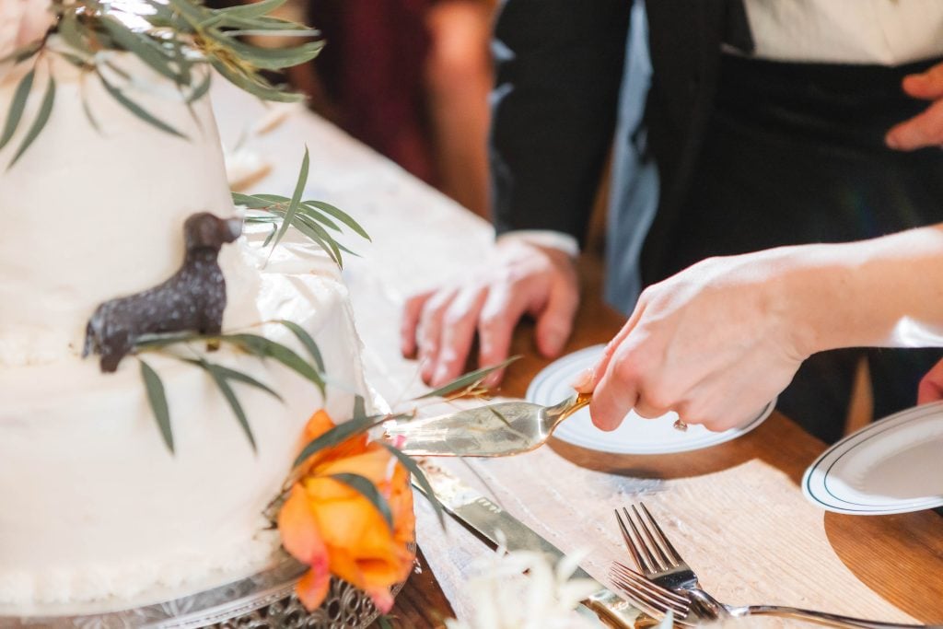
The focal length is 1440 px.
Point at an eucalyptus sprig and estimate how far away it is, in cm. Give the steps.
Position in the image: (227, 374)
Edge pixels: (144, 383), (320, 356)
Size in the image = √((320 − 144)² + (383 − 356)²) = 178 px
Physical size ≈ 9.7 cm
Distance from the camera = focal length × physical size / size in the image = 1440 × 9.7 / 178 = 78.5 cm
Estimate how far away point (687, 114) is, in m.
1.280
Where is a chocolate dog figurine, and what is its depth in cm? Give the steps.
Position in the image: (168, 297)
Edge pixels: (84, 355), (240, 231)
Size in the image = √((240 − 84)² + (355 − 231)²) = 199 px
Physical size ≈ 10.8 cm
Distance from the camera = focal length × physical size / size in the image = 1440 × 10.8 / 199 = 78.2 cm
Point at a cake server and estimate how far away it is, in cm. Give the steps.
Position in the image: (484, 430)
Edge pixels: (386, 436), (682, 422)
Size in the image = √((682 − 386)² + (436 − 422)²) = 296 px
Physical size ≈ 19.5 cm
Distance from the camera = focal length × physical size / size in the image = 1440 × 19.5 / 296 = 94.9 cm
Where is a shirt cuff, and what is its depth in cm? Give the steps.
Position in the image: (545, 239)
Edge pixels: (500, 235), (579, 246)
Size in the image = √((579 − 500)² + (246 − 235)²) = 80 px
Physical size ≈ 7.6 cm
Distance from the camera = focal length × physical size / size in the image = 1440 × 7.6 / 80 = 136.8 cm
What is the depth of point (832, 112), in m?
1.218
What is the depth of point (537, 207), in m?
1.395
